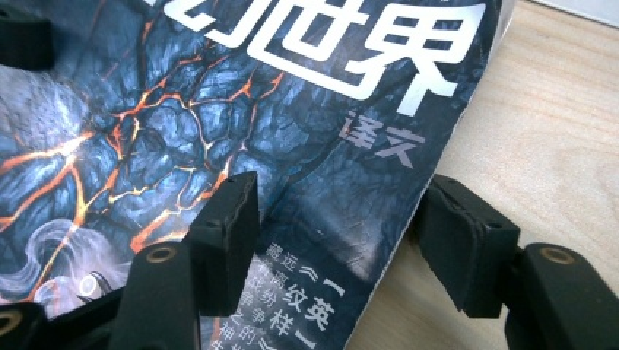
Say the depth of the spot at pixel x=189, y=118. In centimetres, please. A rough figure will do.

It's about 13 cm away.

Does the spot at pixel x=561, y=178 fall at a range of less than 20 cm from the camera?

Yep

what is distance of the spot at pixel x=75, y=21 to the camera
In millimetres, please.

The camera is 158 mm from the spot at pixel x=75, y=21.

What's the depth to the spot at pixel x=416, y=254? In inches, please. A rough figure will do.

4 in.

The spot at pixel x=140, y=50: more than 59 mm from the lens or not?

Yep

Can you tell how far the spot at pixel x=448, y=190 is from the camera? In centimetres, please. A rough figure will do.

Somewhere near 8 cm.

